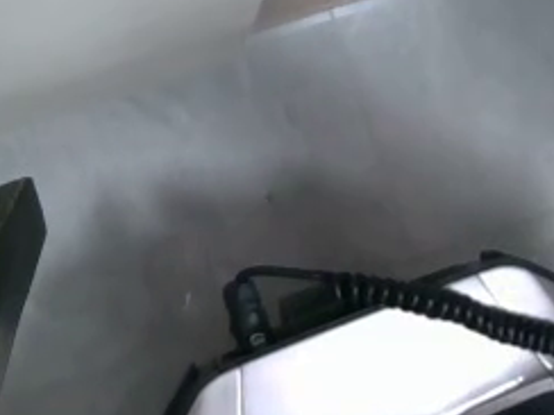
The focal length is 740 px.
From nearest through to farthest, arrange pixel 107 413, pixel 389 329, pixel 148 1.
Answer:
1. pixel 148 1
2. pixel 389 329
3. pixel 107 413

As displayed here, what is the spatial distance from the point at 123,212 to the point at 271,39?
215mm

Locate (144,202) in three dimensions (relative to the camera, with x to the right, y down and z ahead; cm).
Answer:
(-12.3, -0.4, 68.4)

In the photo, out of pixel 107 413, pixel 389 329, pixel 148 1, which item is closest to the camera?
pixel 148 1

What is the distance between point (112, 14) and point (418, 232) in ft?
1.46

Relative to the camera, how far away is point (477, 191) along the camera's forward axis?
73.7cm

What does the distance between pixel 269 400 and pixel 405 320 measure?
3.98 inches

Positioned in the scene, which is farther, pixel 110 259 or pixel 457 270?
pixel 110 259

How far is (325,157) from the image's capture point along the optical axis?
714mm

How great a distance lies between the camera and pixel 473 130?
739 millimetres

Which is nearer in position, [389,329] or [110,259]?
[389,329]

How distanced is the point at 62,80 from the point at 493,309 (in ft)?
1.01

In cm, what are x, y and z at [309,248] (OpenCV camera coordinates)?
(3.1, 3.9, 70.8)

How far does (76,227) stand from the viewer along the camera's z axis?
0.67 meters

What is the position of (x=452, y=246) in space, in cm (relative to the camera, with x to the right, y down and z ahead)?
(17.3, 3.8, 73.0)

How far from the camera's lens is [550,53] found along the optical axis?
75.6 centimetres

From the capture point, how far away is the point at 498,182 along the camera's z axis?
2.430ft

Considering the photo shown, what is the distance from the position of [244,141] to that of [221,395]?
0.30 meters

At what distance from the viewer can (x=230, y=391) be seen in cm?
46.5

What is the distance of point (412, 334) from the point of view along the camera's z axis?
0.48m

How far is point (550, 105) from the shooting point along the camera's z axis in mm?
754

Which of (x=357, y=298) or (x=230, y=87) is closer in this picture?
(x=357, y=298)

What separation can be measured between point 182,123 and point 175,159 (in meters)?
0.04
